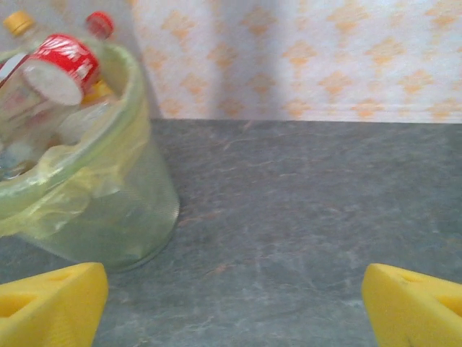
Query: Lateral offset direction of the bin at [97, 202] relative to the TCP: left or right?
Result: left
Query: The bin — how far ahead of the fingertips along the approach axis? I need it in centimetres. No need to be exact.
Result: 19 centimetres
